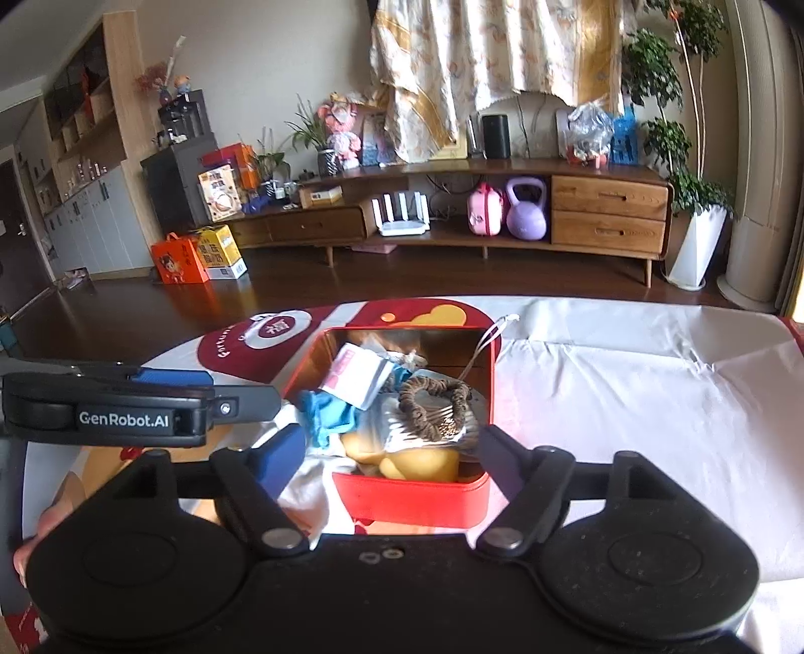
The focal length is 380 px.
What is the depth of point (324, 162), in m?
1.646
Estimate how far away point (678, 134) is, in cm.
100.1
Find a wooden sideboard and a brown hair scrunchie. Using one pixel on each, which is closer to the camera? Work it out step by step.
Wooden sideboard: pixel (615, 210), depth ≈ 119.9 cm
Brown hair scrunchie: pixel (411, 409), depth ≈ 26.9 cm
Depths: 26.9 < 119.9
Closer: brown hair scrunchie
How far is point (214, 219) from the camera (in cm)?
195.8
